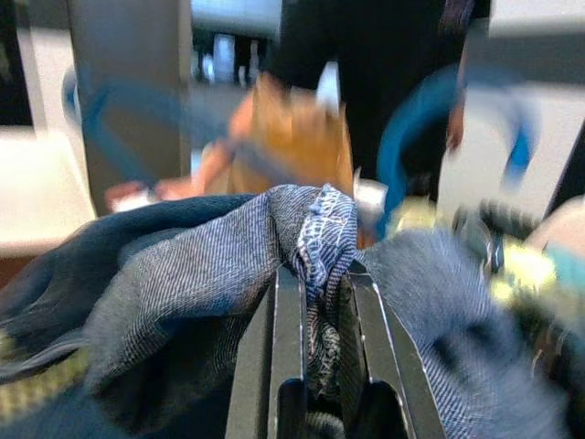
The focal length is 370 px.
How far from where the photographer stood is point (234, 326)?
10.6 cm

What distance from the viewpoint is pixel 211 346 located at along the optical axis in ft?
0.34

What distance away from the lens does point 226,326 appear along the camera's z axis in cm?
10.6

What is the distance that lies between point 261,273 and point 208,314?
0.02 meters

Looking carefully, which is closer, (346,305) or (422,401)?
(422,401)

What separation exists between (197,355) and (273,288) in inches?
1.52

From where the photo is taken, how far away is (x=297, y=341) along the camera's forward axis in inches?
2.75

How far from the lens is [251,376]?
0.07 m

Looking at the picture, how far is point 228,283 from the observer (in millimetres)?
95

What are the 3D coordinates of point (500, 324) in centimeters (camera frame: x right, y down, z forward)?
(5.8, 3.0, 10.5)

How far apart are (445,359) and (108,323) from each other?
91 millimetres

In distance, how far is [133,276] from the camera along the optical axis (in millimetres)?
98

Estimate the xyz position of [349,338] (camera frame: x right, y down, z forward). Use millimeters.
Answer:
(12, 26, 80)

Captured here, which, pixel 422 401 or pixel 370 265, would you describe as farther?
pixel 370 265

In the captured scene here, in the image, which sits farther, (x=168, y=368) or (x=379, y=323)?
(x=168, y=368)

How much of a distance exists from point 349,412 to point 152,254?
64mm

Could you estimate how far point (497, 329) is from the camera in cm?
10.4

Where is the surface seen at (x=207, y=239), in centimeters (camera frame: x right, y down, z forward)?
(-2.5, 0.6, 10.4)

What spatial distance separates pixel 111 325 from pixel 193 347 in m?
0.02

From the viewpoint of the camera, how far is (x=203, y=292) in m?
0.09

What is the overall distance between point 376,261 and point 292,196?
0.108 feet
